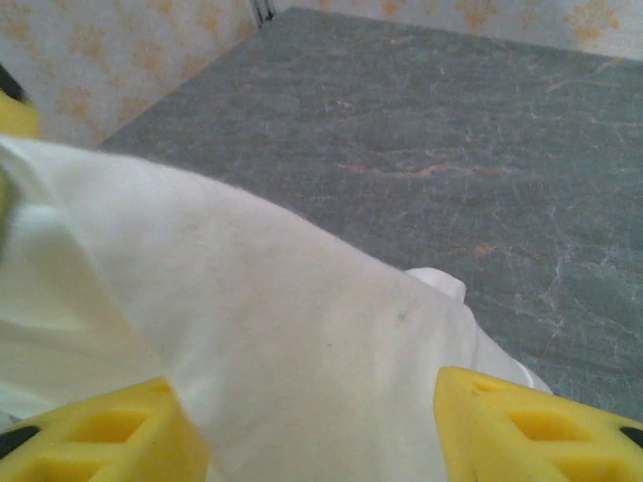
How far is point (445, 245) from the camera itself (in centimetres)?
35.9

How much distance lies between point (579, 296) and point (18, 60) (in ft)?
2.365

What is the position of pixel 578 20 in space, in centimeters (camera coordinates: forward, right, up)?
(47.6, 30.9, 26.6)

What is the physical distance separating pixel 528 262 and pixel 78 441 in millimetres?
343

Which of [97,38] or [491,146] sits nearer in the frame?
[491,146]

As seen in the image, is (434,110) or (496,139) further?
(434,110)

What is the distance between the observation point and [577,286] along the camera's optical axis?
31.2cm

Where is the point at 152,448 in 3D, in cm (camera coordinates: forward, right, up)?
(6.1, -2.7, -3.3)

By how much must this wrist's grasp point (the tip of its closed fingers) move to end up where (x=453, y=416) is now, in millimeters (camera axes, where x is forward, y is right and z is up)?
(-11, 27, -3)

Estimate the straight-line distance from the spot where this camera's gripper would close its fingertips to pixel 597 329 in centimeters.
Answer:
28.3

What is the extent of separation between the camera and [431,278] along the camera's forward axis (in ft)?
0.963

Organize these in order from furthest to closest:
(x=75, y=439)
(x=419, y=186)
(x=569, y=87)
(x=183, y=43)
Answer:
1. (x=183, y=43)
2. (x=569, y=87)
3. (x=419, y=186)
4. (x=75, y=439)

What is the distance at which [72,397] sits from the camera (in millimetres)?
101

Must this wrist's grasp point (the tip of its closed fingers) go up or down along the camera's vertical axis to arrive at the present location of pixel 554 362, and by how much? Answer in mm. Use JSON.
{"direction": "down", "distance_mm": 55}

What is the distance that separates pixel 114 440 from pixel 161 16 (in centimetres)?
74.6

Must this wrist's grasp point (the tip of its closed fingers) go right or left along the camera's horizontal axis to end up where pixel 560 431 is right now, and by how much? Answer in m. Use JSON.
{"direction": "right", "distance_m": 0.041}

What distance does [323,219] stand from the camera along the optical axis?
406 millimetres

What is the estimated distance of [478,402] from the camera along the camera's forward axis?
0.072 meters

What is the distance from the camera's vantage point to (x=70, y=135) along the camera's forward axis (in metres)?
0.620

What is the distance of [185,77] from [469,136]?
54.5 cm

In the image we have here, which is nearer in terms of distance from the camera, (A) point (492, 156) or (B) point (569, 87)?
(A) point (492, 156)

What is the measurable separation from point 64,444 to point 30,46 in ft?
2.197

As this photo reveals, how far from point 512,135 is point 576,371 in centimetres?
25.9

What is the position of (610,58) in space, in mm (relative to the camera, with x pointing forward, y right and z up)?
(476, 349, 219)

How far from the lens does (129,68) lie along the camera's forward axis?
646 millimetres

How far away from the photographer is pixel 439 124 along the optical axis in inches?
18.18

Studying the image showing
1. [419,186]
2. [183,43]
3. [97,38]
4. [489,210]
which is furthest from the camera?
[183,43]
